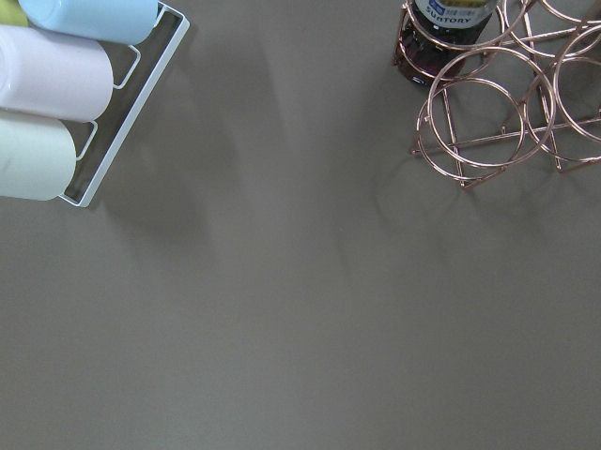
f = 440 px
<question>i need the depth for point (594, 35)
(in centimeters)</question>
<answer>41.0cm</answer>
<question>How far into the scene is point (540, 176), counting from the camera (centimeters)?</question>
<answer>41.0cm</answer>
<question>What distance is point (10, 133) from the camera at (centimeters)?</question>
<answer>32.6cm</answer>
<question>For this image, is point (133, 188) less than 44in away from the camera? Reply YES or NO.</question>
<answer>YES</answer>
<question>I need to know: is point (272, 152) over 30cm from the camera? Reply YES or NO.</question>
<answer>YES</answer>
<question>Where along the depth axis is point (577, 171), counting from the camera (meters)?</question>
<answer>0.407m</answer>
